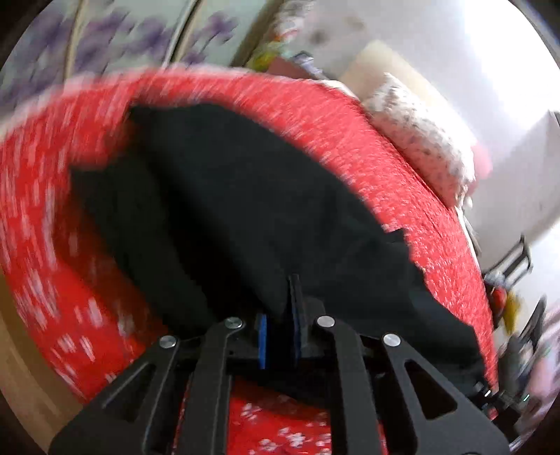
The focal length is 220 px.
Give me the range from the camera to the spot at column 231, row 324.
approx. 7.4 centimetres
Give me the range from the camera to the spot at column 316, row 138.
approx. 39.4 centimetres
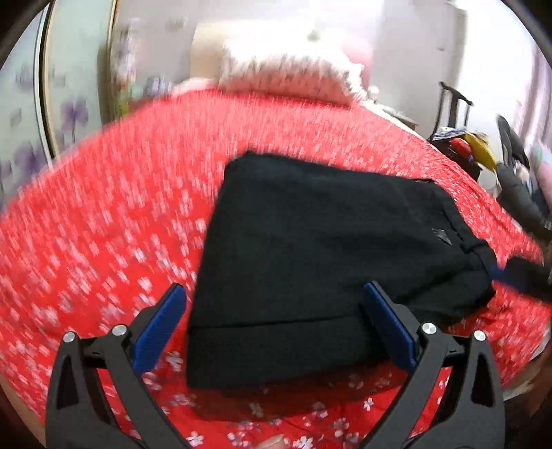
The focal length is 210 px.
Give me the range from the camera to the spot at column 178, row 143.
approx. 39.4 centimetres
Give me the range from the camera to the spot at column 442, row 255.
approx. 14.2 centimetres
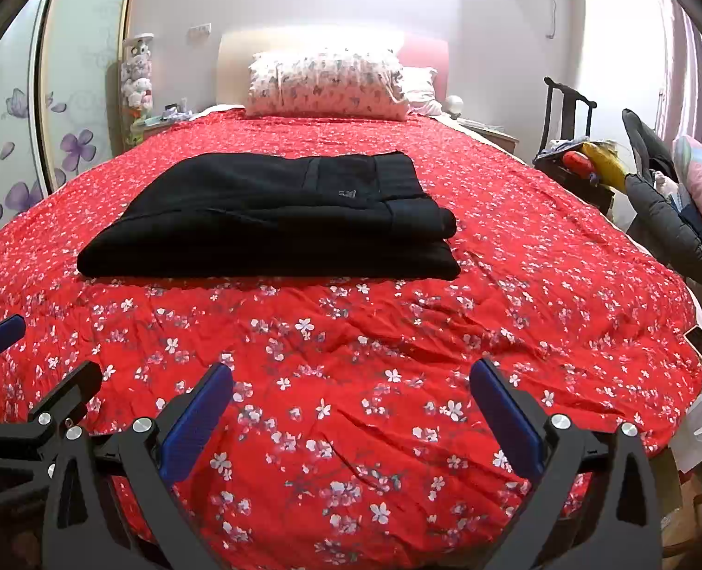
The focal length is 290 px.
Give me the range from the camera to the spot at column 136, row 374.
approx. 11.8 centimetres
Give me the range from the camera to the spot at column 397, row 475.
approx. 10.0 centimetres
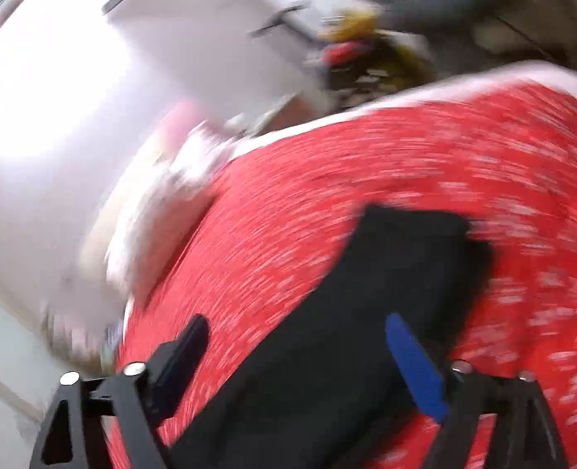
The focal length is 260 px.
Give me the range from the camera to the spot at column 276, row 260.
approx. 38.8 centimetres
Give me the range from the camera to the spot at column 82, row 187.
approx. 143.0 centimetres
